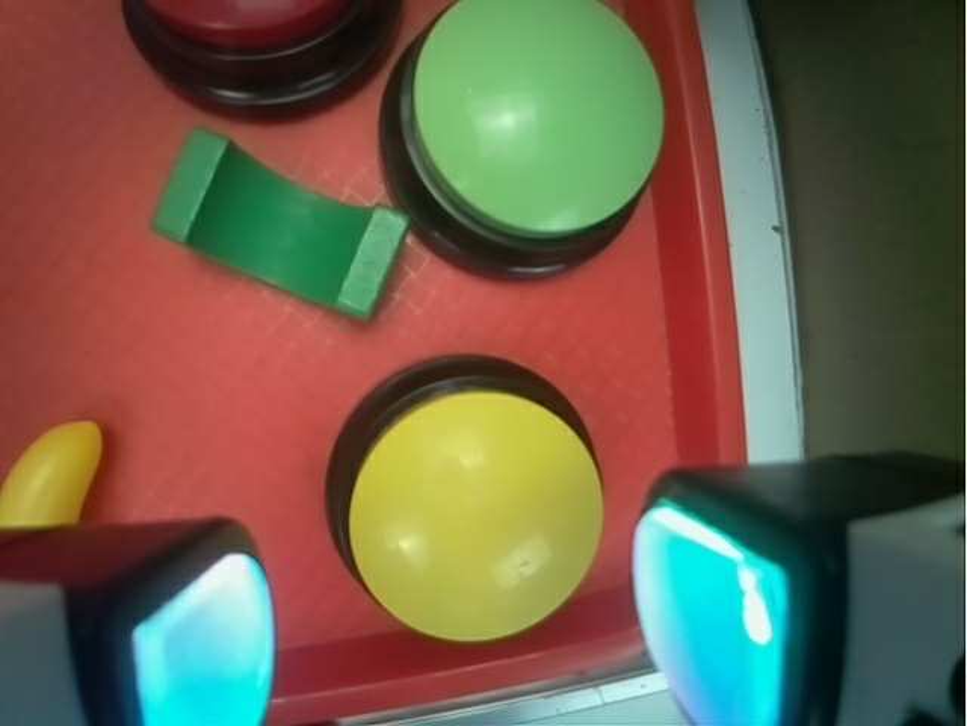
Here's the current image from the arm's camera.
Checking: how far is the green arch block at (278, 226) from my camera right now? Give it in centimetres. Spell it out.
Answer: fourteen centimetres
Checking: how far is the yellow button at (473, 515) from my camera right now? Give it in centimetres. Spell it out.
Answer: thirteen centimetres
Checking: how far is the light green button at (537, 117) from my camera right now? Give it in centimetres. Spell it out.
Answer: thirteen centimetres
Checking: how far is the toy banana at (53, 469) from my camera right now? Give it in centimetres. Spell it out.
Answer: fourteen centimetres
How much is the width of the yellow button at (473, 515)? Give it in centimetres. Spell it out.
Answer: seven centimetres
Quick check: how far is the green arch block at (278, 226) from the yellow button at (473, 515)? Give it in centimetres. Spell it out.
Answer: ten centimetres
